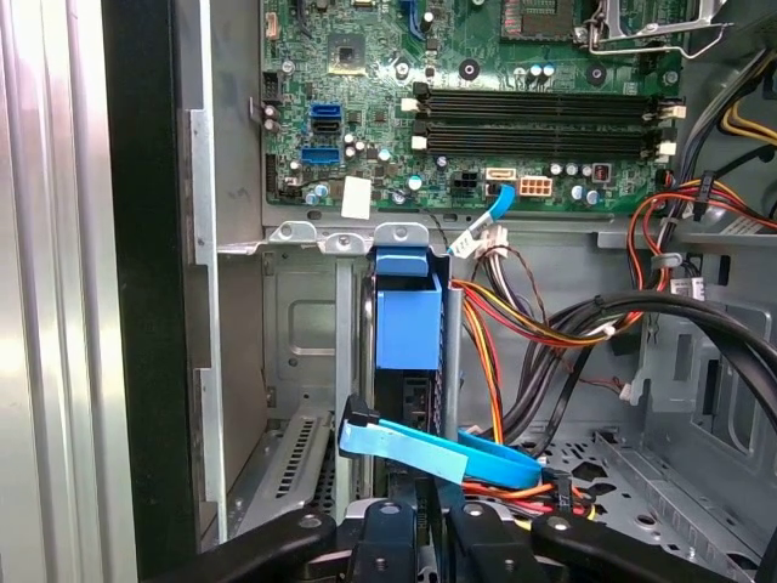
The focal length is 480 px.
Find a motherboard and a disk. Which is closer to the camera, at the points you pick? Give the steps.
Motherboard: pixel (486, 98), depth: about 28.6 cm
Disk: pixel (408, 318), depth: about 16.1 cm
Depths: 16.1 < 28.6
Answer: disk
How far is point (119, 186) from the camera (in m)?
0.136
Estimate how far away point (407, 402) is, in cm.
17.0
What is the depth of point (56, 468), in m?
0.338
